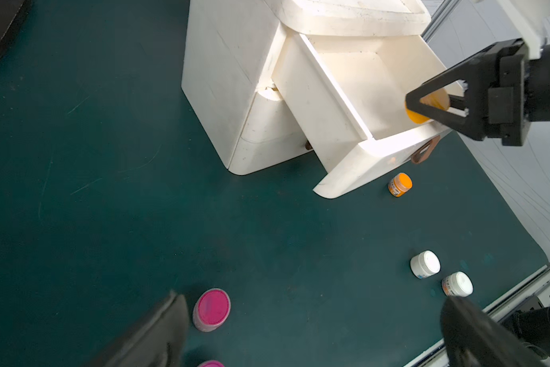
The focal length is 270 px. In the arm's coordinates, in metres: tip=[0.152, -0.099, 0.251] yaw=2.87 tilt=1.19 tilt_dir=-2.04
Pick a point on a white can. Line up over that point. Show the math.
White can: pixel (455, 285)
Spot straight below the gripper: (213, 359)
Gap right in the picture ≈ 0.351 m
Gap up in the picture ≈ 0.100 m
Picture right, in the arm's axes = (cos(yaw), sin(yaw)) = (cos(2.87), sin(2.87)) = (-0.963, 0.268)
Picture up, in the arm's axes = (-sin(yaw), cos(yaw)) = (-0.268, -0.963)
Move = gap right × picture right + gap up × picture up = 0.351 × (-0.963, 0.268) + 0.100 × (-0.268, -0.963) = (-0.365, -0.002) m
Target = tip + move = (0.152, -0.099) + (-0.365, -0.002) = (-0.213, -0.101) m
Length of the move = √((-0.365)² + (-0.002)²) = 0.365 m
Already lined up (within 0.02 m)? 0.365 ≥ 0.02, so no
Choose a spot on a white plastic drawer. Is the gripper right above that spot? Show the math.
White plastic drawer: pixel (325, 75)
Spot straight below the gripper: (213, 359)
Gap right in the picture ≈ 0.021 m
Gap up in the picture ≈ 0.174 m
Picture right, in the arm's axes = (cos(yaw), sin(yaw)) = (cos(2.87), sin(2.87)) = (-0.963, 0.268)
Picture up, in the arm's axes = (-sin(yaw), cos(yaw)) = (-0.268, -0.963)
Move = gap right × picture right + gap up × picture up = 0.021 × (-0.963, 0.268) + 0.174 × (-0.268, -0.963) = (-0.067, -0.162) m
Target = tip + move = (0.152, -0.099) + (-0.067, -0.162) = (0.085, -0.261) m
Length of the move = √((-0.067)² + (-0.162)²) = 0.175 m
Lined up (within 0.02 m)? 0.175 ≥ 0.02, so no
